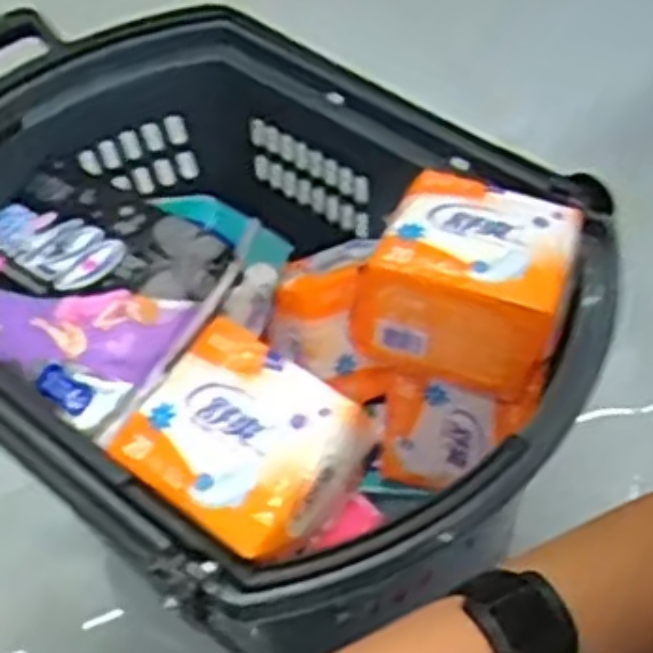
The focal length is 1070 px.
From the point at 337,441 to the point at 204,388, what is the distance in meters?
0.091

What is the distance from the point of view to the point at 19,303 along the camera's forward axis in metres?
0.723

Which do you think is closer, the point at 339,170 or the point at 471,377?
the point at 471,377

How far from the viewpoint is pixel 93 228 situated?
0.729 metres

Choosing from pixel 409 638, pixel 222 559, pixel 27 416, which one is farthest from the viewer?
pixel 27 416

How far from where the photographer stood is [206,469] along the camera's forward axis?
0.593 metres

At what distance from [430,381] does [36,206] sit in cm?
30.6

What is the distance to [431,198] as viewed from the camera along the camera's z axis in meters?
0.702

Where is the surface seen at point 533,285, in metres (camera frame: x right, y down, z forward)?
(0.126, -0.025, 0.644)

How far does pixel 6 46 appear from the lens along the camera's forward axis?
2.885 ft

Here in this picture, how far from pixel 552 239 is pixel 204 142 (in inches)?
14.65

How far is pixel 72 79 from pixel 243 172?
6.58 inches

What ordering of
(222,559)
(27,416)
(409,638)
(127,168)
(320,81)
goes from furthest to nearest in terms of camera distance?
(127,168)
(320,81)
(27,416)
(222,559)
(409,638)

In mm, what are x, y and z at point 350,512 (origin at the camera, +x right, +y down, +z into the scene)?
(15, 116, 657)

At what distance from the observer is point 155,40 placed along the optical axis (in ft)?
2.853

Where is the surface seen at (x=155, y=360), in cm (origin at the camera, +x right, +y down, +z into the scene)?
(-10.8, 2.2, 68.0)

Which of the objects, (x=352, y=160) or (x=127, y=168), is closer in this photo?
(x=352, y=160)

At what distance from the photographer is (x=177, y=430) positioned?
611mm

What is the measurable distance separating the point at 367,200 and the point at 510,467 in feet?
1.037

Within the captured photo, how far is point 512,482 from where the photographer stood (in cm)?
62.4

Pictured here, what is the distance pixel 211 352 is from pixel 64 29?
7.793 ft

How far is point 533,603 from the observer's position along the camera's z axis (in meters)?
0.405
